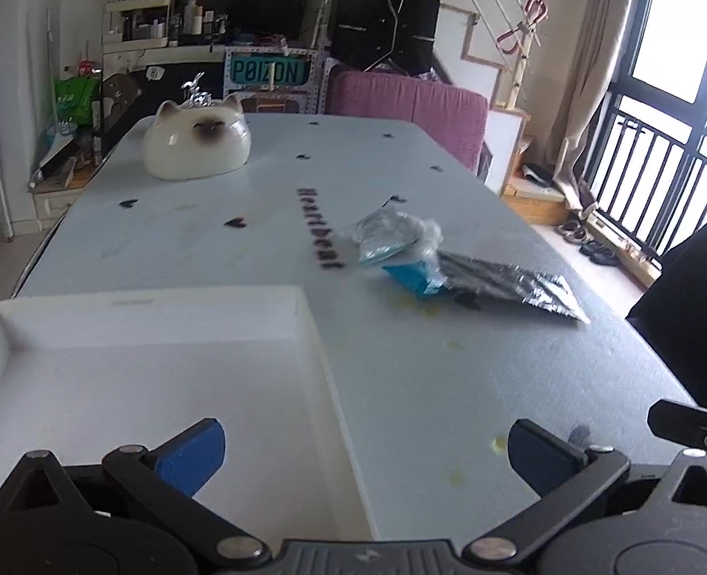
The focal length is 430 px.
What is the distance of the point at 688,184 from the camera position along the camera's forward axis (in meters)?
1.87

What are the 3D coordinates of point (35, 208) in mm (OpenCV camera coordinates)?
(-1574, -426, 1685)

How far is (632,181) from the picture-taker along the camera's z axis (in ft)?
7.46

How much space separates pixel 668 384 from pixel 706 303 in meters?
0.79

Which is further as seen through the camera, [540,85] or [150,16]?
[540,85]

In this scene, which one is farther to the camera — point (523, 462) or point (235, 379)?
point (235, 379)

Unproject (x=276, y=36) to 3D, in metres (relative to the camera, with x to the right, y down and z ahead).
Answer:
(-0.369, -1.200, 1.776)

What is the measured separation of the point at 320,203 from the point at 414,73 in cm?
152.4

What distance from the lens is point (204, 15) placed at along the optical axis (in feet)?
5.09

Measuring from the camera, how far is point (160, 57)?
1590 mm

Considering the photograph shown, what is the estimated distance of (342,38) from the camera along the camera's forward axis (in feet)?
5.39

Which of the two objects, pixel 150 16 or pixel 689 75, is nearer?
pixel 150 16

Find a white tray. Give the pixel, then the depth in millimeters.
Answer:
(155, 306), 306 millimeters

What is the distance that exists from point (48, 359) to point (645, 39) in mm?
3176

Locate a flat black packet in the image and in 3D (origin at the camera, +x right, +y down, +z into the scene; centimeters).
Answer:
[505, 286], at (16.9, -0.3, 46.0)

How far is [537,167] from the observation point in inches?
106.18

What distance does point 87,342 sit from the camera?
0.994ft

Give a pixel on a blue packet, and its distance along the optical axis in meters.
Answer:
(414, 280), 0.432 meters

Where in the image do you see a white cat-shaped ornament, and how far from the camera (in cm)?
[197, 138], 57.8 cm

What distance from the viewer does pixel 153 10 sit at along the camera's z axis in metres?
1.51

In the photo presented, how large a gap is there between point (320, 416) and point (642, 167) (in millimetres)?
2780
